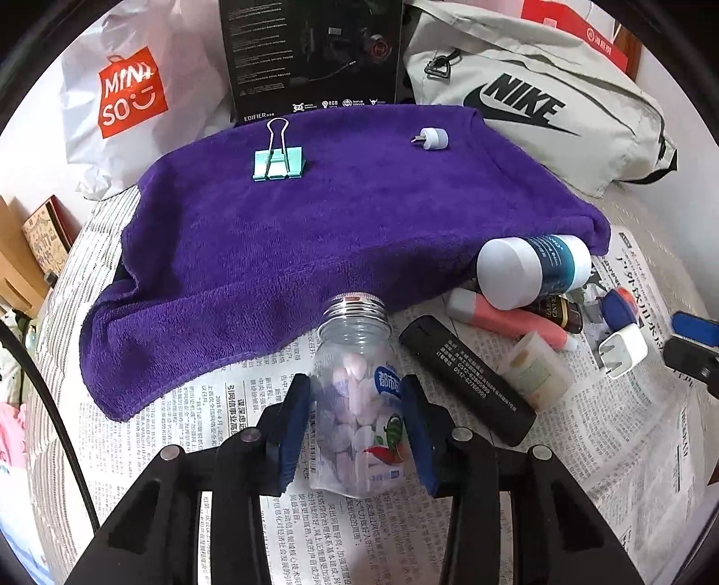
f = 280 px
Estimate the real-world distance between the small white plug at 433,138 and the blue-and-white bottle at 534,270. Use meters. approx. 0.184 m
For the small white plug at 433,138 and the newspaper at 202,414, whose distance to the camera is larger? the small white plug
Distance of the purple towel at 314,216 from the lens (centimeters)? approx. 17.7 cm
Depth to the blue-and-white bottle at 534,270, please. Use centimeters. approx. 10.6 cm
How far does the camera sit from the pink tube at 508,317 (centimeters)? approx. 13.1 cm
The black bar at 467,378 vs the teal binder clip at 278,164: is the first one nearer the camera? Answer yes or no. yes
